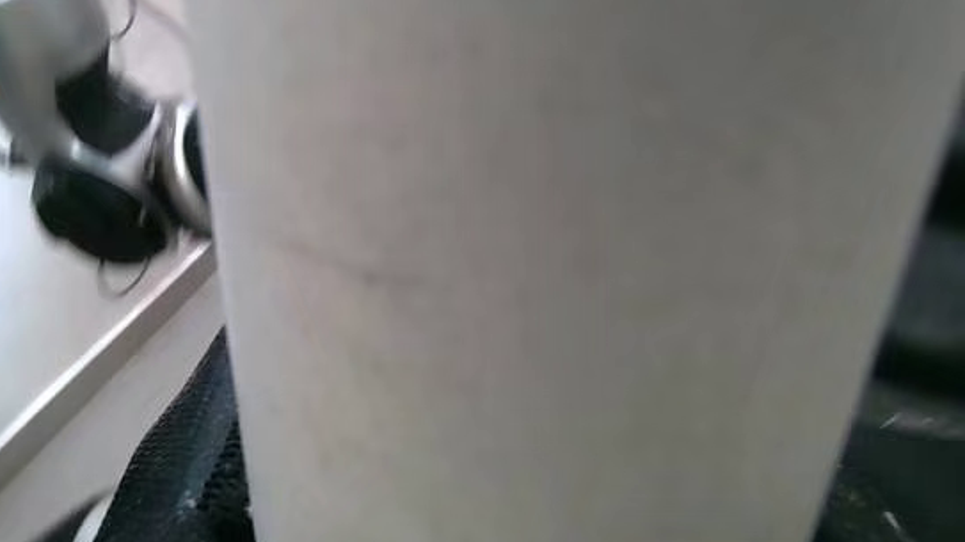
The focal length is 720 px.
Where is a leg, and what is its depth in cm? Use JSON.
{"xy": [537, 194], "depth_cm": 4.4}
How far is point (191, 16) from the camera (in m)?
0.051
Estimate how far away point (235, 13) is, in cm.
4.7
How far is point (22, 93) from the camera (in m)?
0.324
